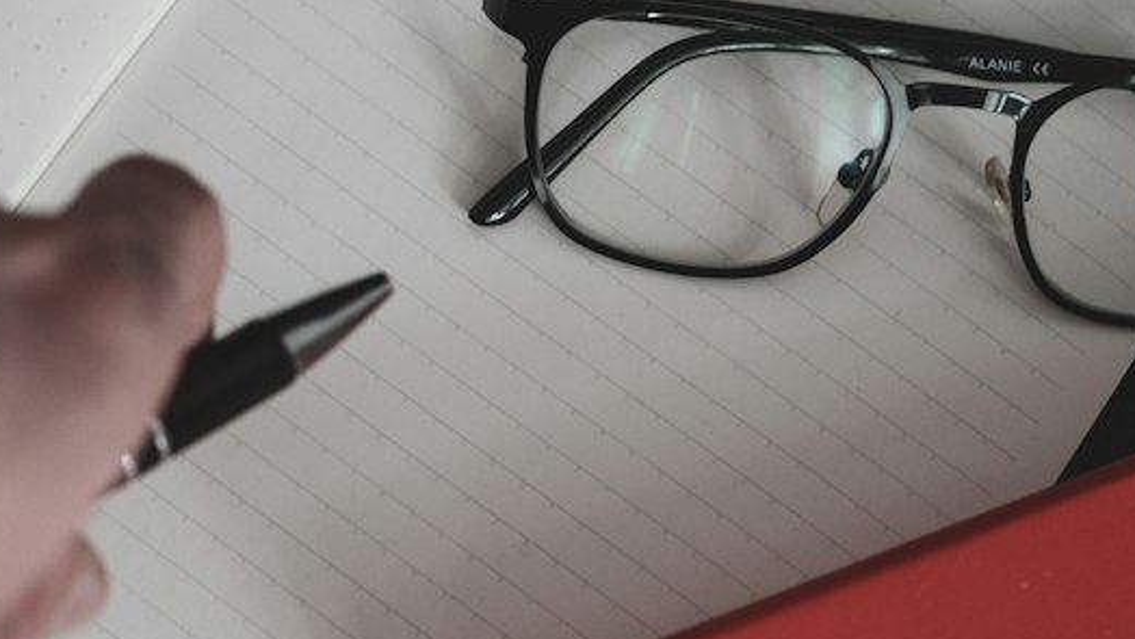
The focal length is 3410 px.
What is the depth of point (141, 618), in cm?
44.0
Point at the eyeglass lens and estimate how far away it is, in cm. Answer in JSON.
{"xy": [711, 141], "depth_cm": 46.8}
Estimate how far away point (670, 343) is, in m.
0.457
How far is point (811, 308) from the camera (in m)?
0.460
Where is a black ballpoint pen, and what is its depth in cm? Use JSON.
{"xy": [250, 367], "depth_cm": 40.5}
